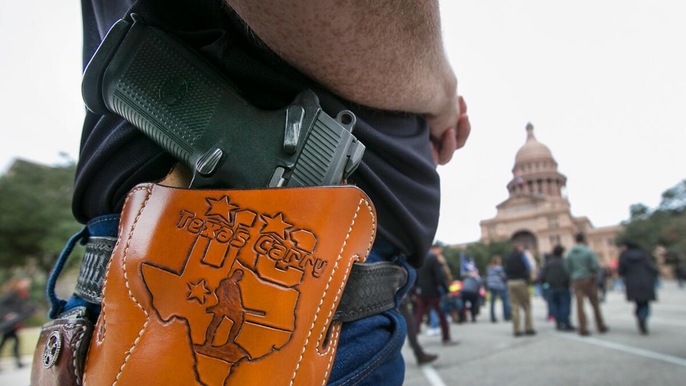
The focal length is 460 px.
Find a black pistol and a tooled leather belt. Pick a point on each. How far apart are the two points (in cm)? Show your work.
Black pistol: at (215, 116), depth ~ 26.2 cm
Tooled leather belt: at (352, 305), depth ~ 26.4 cm
Difference across the image ~ 13.3 cm
Depth difference = 26.4 - 26.2 = 0.2 cm
Total distance = sqrt(difference across the image**2 + depth difference**2) = sqrt(13.3**2 + 0.2**2) = 13.3 cm
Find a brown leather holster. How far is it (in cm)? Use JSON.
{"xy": [228, 285], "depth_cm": 22.8}
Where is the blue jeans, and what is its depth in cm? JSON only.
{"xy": [354, 344], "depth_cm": 27.2}
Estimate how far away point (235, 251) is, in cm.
23.1
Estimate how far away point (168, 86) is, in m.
0.26
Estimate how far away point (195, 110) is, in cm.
26.1
